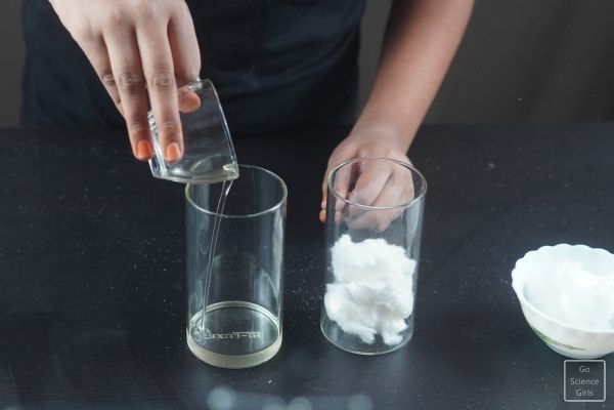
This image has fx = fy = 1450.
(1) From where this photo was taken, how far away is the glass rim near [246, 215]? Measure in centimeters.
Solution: Estimated at 102.0 cm.
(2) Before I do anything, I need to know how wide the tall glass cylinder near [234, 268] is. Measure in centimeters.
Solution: Maybe 6.9 cm.
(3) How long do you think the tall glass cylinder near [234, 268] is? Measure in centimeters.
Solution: It's 14.8 cm long.
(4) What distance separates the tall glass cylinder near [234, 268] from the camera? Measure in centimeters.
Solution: Roughly 107.4 cm from the viewpoint.
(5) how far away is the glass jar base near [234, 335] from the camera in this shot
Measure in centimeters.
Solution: I'd estimate 106.0 cm.
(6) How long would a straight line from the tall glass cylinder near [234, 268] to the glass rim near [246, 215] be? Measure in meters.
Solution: approx 0.068 m
